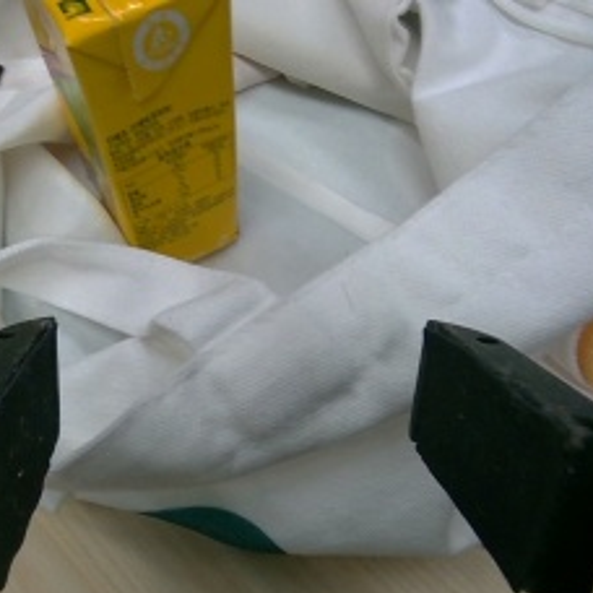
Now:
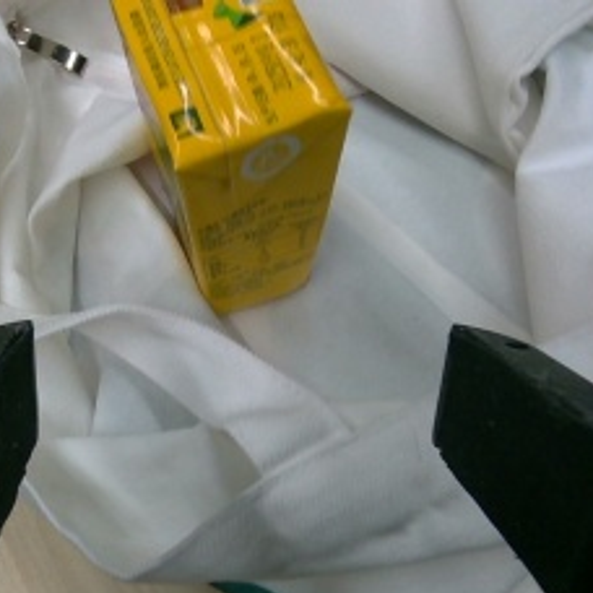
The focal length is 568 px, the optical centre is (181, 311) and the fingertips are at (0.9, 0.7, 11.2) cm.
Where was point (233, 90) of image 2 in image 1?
out of view
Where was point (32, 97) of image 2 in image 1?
out of view
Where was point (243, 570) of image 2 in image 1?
[186, 458]
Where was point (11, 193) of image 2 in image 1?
out of view
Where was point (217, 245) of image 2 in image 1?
[130, 164]
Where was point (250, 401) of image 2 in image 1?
[179, 299]
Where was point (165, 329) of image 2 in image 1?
[88, 258]
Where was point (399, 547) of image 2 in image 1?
[349, 412]
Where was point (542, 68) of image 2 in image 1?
[415, 9]
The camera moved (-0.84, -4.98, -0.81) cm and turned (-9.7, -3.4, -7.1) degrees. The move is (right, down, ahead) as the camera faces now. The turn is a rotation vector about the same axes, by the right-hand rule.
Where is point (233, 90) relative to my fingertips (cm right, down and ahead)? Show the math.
Match in image 1: out of view, so can't triangulate
Depth ≈ 12.2 cm
Right of the camera = (x − centre x) × depth ÷ focal length = (233 − 181) × 12.2 ÷ 568 = 1.1 cm
Down from the camera = (y − centre y) × depth ÷ focal length = (90 − 311) × 12.2 ÷ 568 = -4.7 cm
From the fingertips = (right, down, depth) − fingertips = (1.1, -4.7, 12.2) − (0.9, 0.7, 11.2) = (0.2, -5.4, 1.0) cm
Would the fingertips close on that exact spot? no
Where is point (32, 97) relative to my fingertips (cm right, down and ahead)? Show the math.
Match in image 1: out of view, so can't triangulate
Depth ≈ 21.6 cm
Right of the camera = (x − centre x) × depth ÷ focal length = (32 − 181) × 21.6 ÷ 568 = -5.7 cm
Down from the camera = (y − centre y) × depth ÷ focal length = (97 − 311) × 21.6 ÷ 568 = -8.1 cm
From the fingertips = (right, down, depth) − fingertips = (-5.7, -8.1, 21.6) − (0.9, 0.7, 11.2) = (-6.6, -8.8, 10.4) cm
Would the fingertips close on that exact spot? no
